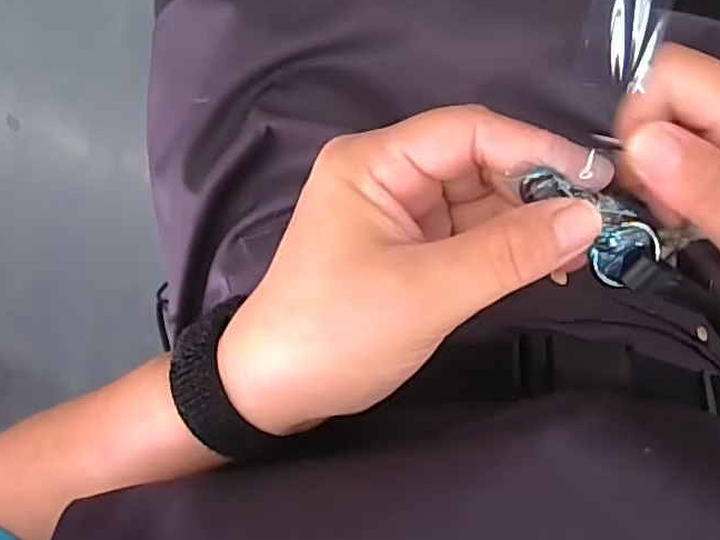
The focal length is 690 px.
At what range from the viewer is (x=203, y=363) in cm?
21.7

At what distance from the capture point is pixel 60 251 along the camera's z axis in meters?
1.20

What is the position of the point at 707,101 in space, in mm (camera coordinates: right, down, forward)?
(101, -46, 176)

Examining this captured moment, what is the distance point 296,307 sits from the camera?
0.647ft

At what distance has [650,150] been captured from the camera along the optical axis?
0.587ft

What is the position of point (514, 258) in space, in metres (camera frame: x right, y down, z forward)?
(0.041, -0.003, 0.181)

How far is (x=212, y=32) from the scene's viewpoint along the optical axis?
1.406ft

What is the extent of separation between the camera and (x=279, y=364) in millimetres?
201

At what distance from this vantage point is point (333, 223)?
196mm

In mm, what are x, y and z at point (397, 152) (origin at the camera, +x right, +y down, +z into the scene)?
(11, -34, 198)

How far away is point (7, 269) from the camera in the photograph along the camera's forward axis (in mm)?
1221

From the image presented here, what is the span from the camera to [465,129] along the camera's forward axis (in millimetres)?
195
